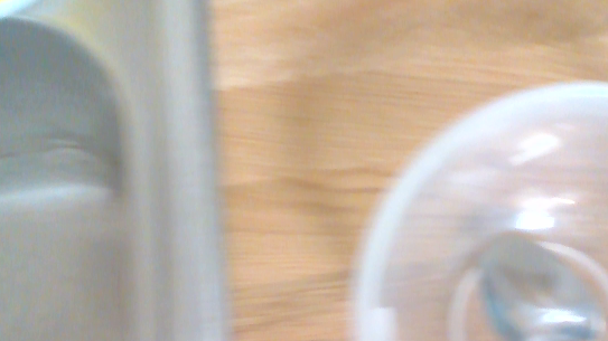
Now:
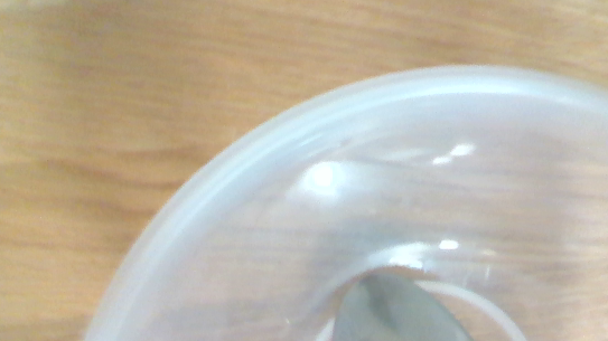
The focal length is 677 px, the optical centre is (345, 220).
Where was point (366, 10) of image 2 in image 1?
[486, 72]
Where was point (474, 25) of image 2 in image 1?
[562, 77]
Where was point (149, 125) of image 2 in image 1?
[347, 153]
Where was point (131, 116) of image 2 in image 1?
[335, 147]
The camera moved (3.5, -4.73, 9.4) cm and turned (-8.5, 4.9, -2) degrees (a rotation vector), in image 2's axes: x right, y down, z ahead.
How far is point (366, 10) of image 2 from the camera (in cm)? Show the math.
Same point in image 1: (486, 72)
Lens distortion: small
Corrected for the turn = (486, 72) rotated by (8.5, -4.9, 2) degrees = (438, -30)
Disparity in x = 438 − 366 = 72 px
Pixels from centre = 438 − 345 = 93 px
Depth = (focal length × move right − pixels from centre × move ahead) ÷ disparity = (677 × 3.5 − 93 × 9.4) ÷ 72 = (2369.5 − 874.2) ÷ 72 = 1495.3 ÷ 72 = 20.8 cm
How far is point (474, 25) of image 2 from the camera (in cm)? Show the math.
Same point in image 1: (562, 77)
Lens distortion: small
Corrected for the turn = (562, 77) rotated by (8.5, -4.9, 2) degrees = (514, -20)
Disparity in y = -20 − 25 = -45 px
Pixels from centre = -20 − 220 = -240 px
Depth = (focal length × move down − pixels from centre × move ahead) ÷ disparity = (677 × (-4.73) − (-240) × 9.4) ÷ (-45) = (-3202.21 − (-2256)) ÷ (-45) = -946.21 ÷ (-45) = 21.0 cm
